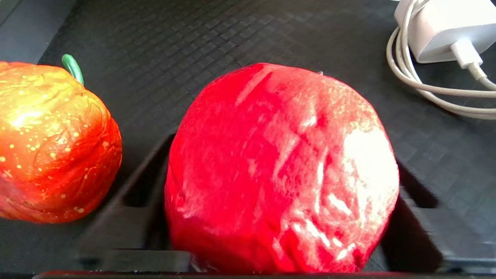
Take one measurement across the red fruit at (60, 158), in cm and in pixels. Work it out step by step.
True size ≈ 7.4 cm
Edges: (60, 68), (60, 222)
Size in pixels = 222 - 68 = 154 px
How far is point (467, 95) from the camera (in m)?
0.126
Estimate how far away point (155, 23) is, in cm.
21.7
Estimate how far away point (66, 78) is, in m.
0.118
